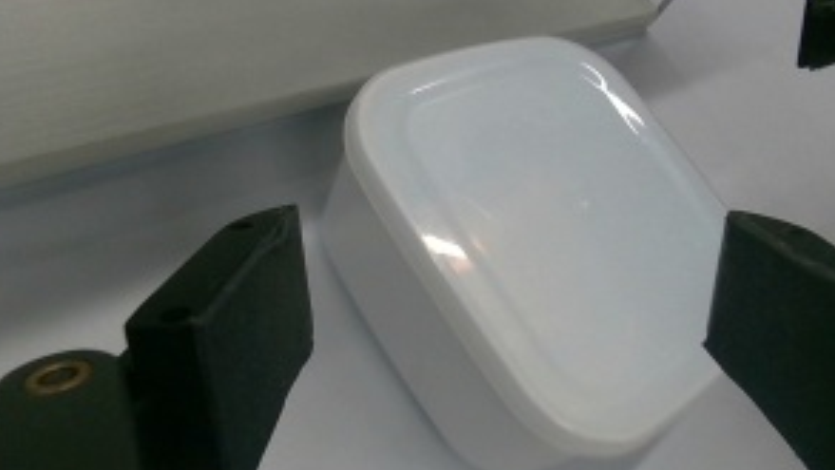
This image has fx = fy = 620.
container position in the image: (522, 252)
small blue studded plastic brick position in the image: not in this picture
